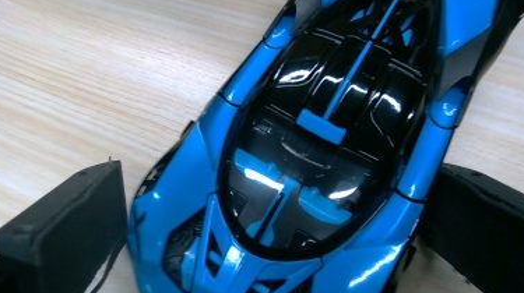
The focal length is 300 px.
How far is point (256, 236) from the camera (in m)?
0.08
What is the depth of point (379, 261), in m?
0.07
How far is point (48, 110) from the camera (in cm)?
11.8
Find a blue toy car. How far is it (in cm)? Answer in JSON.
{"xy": [278, 205], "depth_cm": 7.7}
